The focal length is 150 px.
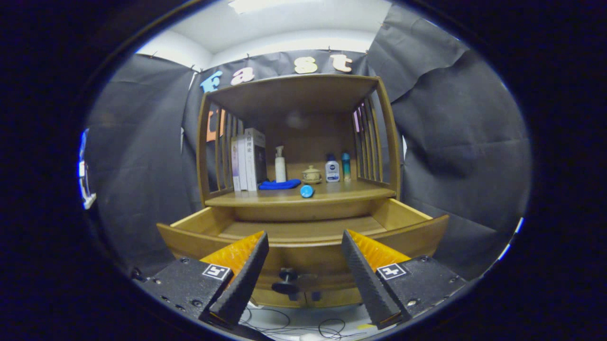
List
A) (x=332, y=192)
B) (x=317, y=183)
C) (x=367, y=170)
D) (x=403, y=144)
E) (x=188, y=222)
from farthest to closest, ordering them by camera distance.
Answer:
(x=403, y=144), (x=317, y=183), (x=367, y=170), (x=332, y=192), (x=188, y=222)

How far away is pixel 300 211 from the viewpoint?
0.47 metres

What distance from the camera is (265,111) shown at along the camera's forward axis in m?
0.58

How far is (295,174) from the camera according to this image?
70.0 cm

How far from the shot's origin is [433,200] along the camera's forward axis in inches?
24.29

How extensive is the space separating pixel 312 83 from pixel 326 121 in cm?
30.8

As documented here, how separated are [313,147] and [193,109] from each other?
1.18m

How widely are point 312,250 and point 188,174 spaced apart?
1264 mm

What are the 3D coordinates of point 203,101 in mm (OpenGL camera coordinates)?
(-321, 255, -333)

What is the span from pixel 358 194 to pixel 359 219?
0.13 meters

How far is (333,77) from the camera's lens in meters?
0.34

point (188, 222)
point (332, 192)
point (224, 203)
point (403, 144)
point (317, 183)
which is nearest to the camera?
point (188, 222)

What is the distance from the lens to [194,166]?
0.96 meters

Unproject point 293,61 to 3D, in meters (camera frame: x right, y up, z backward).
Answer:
(-0.129, 1.140, -0.993)

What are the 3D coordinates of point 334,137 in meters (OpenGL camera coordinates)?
(0.121, 0.190, -0.680)

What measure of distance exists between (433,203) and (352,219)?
1.913 ft

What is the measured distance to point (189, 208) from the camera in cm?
97.2

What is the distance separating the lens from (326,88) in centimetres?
41.0

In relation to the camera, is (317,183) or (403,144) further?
(403,144)

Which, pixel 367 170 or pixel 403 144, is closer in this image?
pixel 367 170

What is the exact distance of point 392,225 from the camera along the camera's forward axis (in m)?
0.31

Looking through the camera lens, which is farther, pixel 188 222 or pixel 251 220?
pixel 251 220

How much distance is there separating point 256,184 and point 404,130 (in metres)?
0.96
